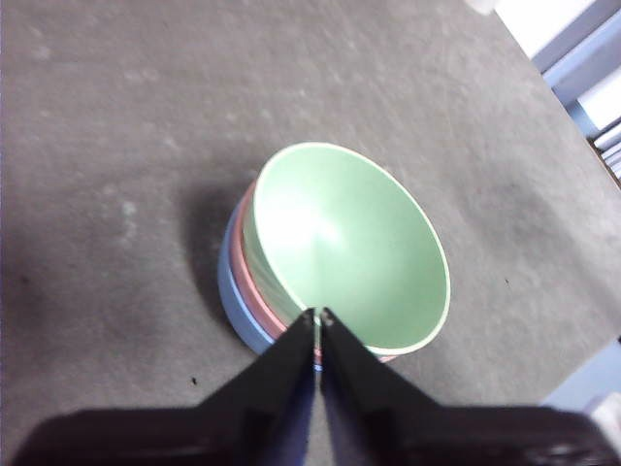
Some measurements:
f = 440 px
How far is the green bowl at column 350, row 248 beyond where the jaws currently end, along the gripper axis?
(A) 22 cm
(B) 15 cm
-> (A)
how far left or right do the fingers have to go to be in line with the green bowl at column 350, row 248
(A) left 3 cm
(B) right 3 cm
-> (B)
